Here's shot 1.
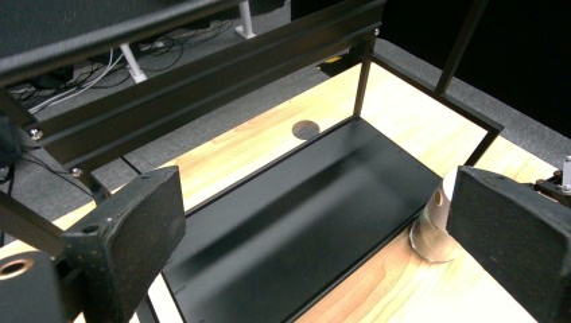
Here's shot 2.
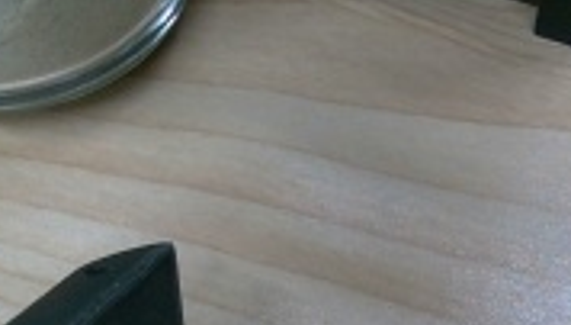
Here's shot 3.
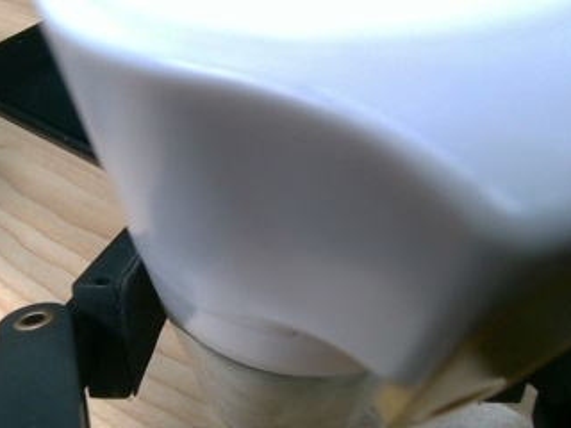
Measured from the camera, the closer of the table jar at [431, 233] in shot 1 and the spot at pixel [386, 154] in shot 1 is the table jar at [431, 233] in shot 1.
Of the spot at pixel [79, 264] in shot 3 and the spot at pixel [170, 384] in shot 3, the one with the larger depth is the spot at pixel [79, 264] in shot 3.
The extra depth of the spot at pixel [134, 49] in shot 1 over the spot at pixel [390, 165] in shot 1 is 70.1 in.
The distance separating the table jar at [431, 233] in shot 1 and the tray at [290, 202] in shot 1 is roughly 7.3 in.
